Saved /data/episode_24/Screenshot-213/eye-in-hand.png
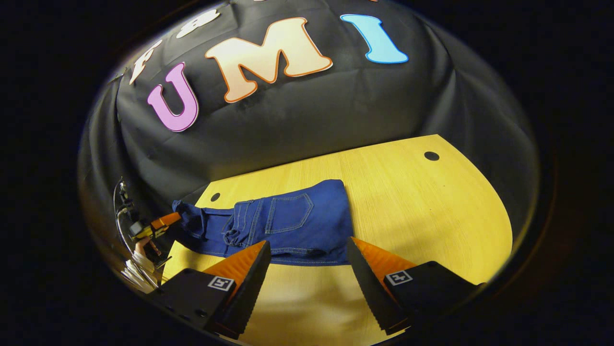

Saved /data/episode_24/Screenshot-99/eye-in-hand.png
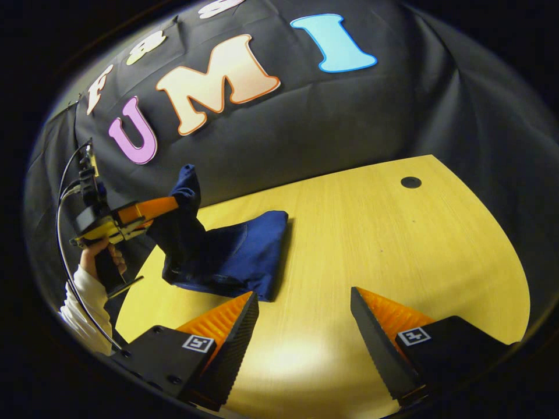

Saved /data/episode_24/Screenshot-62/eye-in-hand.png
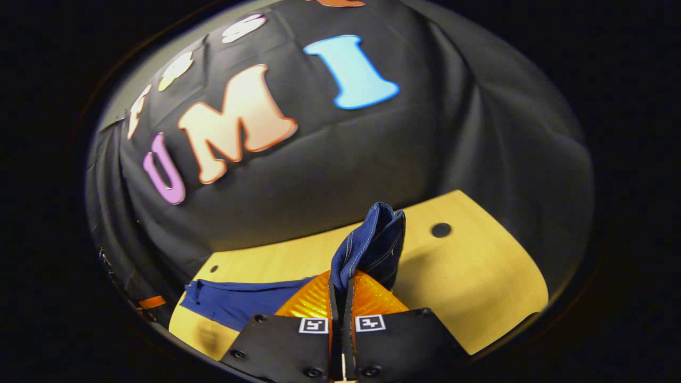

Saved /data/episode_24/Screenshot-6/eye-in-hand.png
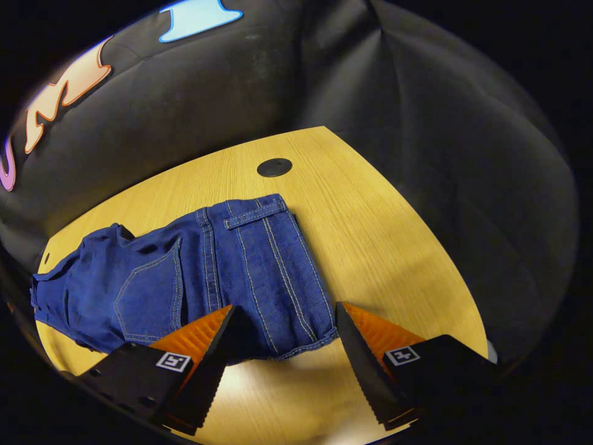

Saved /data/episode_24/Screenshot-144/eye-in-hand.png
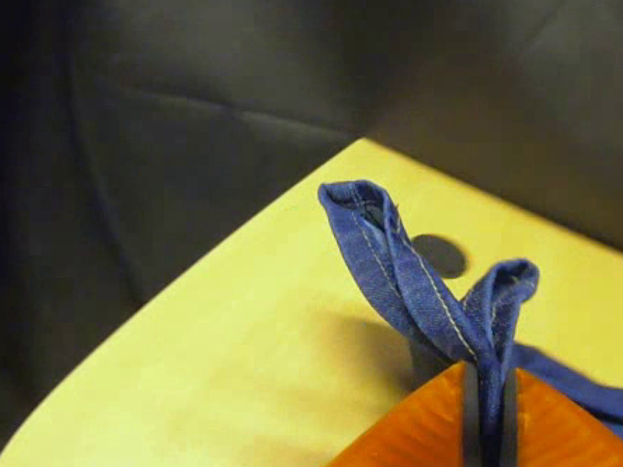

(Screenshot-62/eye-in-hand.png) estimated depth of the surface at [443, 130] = 390mm.
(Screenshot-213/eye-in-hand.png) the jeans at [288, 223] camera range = 364mm.
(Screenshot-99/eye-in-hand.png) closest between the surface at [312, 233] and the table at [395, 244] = The table at [395, 244].
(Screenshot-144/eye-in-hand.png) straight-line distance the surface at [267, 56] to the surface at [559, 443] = 383mm.
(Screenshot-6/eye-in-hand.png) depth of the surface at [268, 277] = 147mm.
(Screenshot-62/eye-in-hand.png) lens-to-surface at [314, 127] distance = 381mm.
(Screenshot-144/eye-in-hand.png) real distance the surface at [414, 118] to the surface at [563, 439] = 312mm.
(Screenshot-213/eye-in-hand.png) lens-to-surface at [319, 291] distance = 227mm.
